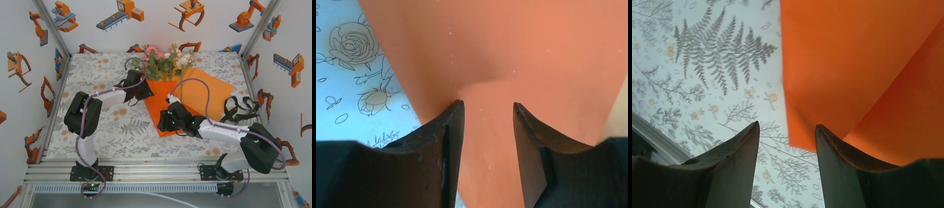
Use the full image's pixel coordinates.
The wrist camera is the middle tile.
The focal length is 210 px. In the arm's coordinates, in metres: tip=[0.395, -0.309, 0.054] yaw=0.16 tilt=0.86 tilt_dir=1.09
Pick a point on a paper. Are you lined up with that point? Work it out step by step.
Paper: at (494, 30)
Spot straight below the gripper: (465, 94)
Offset right in the image ≈ 0.025 m
Offset up in the image ≈ 0.052 m
Image right, in the arm's axes = (cos(yaw), sin(yaw)) = (cos(0.16), sin(0.16)) = (0.987, 0.159)
Image up, in the arm's axes = (-sin(yaw), cos(yaw)) = (-0.159, 0.987)
Move = offset right × image right + offset up × image up = 0.025 × (0.987, 0.159) + 0.052 × (-0.159, 0.987) = (0.016, 0.055) m
Goal = tip + move = (0.395, -0.309) + (0.016, 0.055) = (0.411, -0.254) m
Length of the move = √(0.016² + 0.055²) = 0.057 m
Lined up (within 0.02 m)? 0.057 ≥ 0.02, so no
